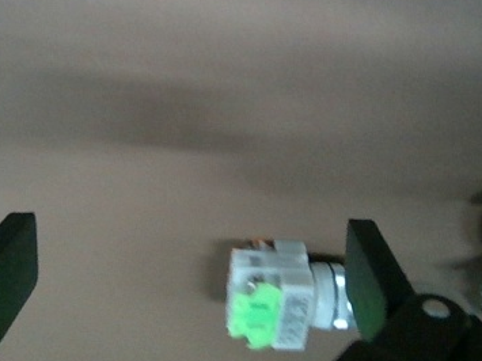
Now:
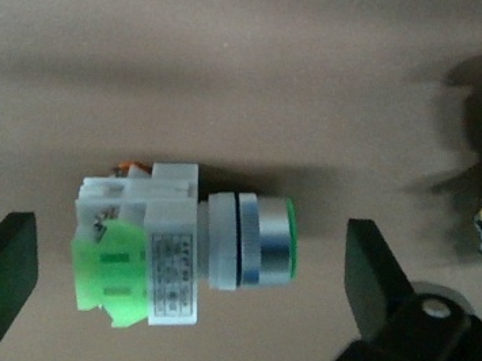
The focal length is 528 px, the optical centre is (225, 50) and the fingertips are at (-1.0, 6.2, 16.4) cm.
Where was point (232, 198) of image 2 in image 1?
[328, 268]
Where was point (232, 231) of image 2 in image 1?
[331, 291]
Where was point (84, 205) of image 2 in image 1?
[240, 270]
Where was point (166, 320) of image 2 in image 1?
[283, 346]
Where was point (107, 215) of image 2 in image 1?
[256, 279]
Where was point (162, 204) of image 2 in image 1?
[289, 273]
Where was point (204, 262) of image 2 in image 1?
[313, 311]
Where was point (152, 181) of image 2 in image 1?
[278, 254]
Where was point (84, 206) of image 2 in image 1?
[240, 271]
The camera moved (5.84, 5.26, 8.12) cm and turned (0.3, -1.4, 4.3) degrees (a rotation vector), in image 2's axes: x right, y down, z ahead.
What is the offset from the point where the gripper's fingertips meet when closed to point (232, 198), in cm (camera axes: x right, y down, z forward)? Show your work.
Match in image 1: (328, 268)
Lens distortion: small
With the camera's turn undone = (328, 268) rotated by (-0.3, 1.4, -4.3) degrees = (358, 264)
Disparity in x = 358 - 232 = 126 px
Pixels from centre = 358 - 225 = 133 px
Depth = (focal length · move right - pixels from centre · move ahead) / disparity = (528 · 5.84 - 133 · 8.12) / 126 = (3083.52 - 1079.96) / 126 = 2003.56 / 126 = 15.9 cm
Right of the camera = (x - centre x) · depth / focal length = (232 - 225) · 15.9 / 528 = 0.2 cm
Down from the camera = (y - centre y) · depth / focal length = (198 - 50) · 15.9 / 528 = 4.5 cm
From the fingertips = (right, down, depth) - fingertips = (0.2, 4.5, 15.9) - (-1.0, 6.2, 16.4) = (1.2, -1.7, -0.5) cm
Between the fingers? maybe
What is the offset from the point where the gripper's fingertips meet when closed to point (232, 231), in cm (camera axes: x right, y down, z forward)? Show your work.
Match in image 1: (331, 291)
Lens distortion: small
With the camera's turn undone = (331, 291) rotated by (-0.3, 1.4, -4.3) degrees = (363, 287)
Disparity in x = 363 - 232 = 131 px
Pixels from centre = 363 - 225 = 138 px
Depth = (focal length · move right - pixels from centre · move ahead) / disparity = (528 · 5.84 - 138 · 8.12) / 131 = (3083.52 - 1120.56) / 131 = 1962.96 / 131 = 15.0 cm
Right of the camera = (x - centre x) · depth / focal length = (232 - 225) · 15.0 / 528 = 0.2 cm
Down from the camera = (y - centre y) · depth / focal length = (231 - 50) · 15.0 / 528 = 5.1 cm
From the fingertips = (right, down, depth) - fingertips = (0.2, 5.1, 15.0) - (-1.0, 6.2, 16.4) = (1.2, -1.1, -1.4) cm
Between the fingers? maybe
